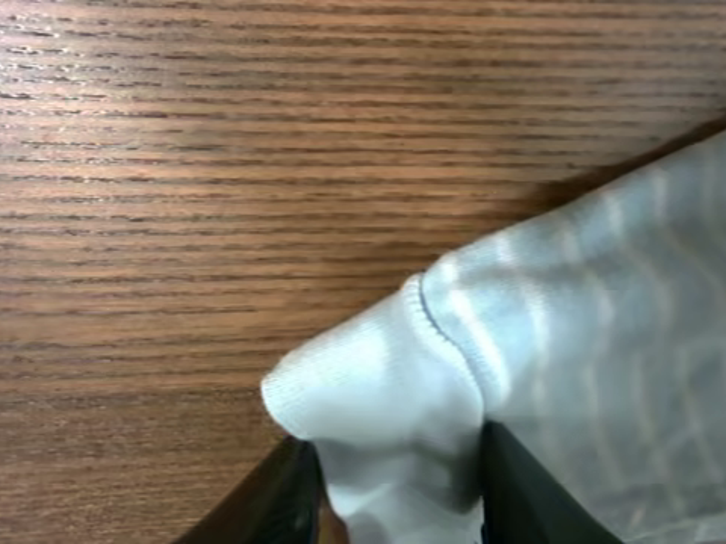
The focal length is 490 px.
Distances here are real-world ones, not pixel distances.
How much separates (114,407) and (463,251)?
0.071 m

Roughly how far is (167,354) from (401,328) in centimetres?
4.3

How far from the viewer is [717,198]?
0.268ft

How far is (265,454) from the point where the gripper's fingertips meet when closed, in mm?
27

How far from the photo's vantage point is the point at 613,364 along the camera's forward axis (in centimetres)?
9.0

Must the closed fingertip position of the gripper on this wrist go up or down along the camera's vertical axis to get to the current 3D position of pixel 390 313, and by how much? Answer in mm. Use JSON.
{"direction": "up", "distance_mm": 26}

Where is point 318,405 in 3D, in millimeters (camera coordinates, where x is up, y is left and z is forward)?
(-25, 8, 91)

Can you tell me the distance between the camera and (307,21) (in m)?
0.076

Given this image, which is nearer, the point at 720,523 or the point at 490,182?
the point at 490,182

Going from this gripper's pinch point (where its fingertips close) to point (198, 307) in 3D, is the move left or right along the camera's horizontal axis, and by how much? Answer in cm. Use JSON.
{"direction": "left", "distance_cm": 3.6}

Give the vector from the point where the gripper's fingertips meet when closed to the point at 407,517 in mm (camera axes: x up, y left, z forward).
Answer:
(-18, -2, 7)

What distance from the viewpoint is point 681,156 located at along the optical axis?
82 millimetres

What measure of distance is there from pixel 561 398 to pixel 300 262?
0.056 metres

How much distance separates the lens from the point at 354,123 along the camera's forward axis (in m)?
0.081

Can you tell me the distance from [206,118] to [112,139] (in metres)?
0.015

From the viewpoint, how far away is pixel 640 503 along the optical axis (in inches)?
4.03

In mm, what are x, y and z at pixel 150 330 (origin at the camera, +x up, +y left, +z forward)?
(-10, 37, 90)

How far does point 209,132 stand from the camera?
8.0 centimetres

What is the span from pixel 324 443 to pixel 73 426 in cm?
4.7

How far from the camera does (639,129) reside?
8.2cm

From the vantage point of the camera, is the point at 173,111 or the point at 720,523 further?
the point at 720,523

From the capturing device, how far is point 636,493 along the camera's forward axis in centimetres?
10.1

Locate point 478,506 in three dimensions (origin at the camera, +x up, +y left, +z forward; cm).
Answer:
(-4.8, -2.4, 9.9)
